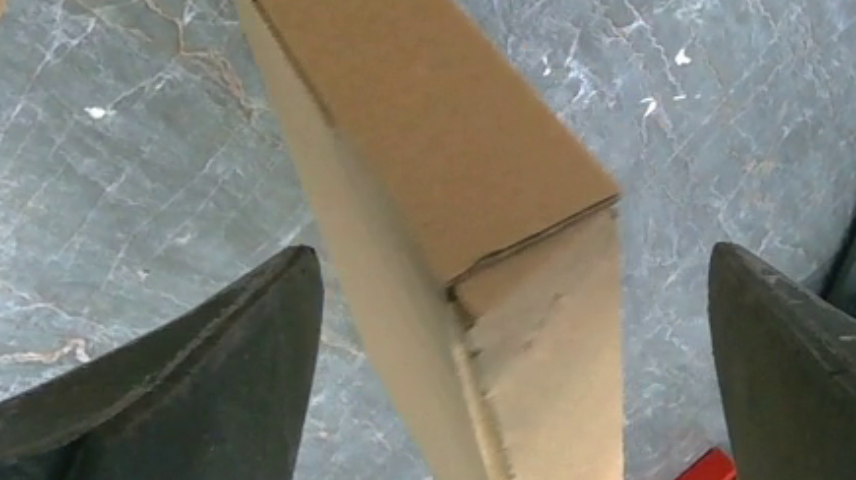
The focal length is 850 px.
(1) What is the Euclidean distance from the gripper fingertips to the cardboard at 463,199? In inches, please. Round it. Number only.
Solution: 1
